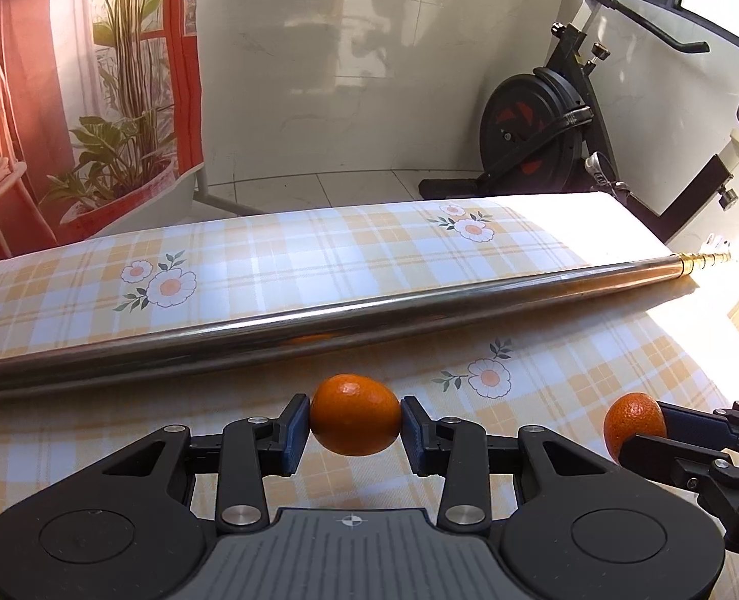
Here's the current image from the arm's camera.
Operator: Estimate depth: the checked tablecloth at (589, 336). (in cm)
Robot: 27.1 centimeters
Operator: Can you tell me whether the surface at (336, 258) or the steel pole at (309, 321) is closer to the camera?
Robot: the steel pole at (309, 321)
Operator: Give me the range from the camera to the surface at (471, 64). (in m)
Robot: 1.182 meters
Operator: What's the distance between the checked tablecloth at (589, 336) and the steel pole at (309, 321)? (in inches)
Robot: 8.7 inches
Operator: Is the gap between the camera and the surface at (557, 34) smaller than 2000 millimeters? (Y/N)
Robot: Y
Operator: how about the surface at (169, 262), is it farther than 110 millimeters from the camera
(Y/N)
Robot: Y
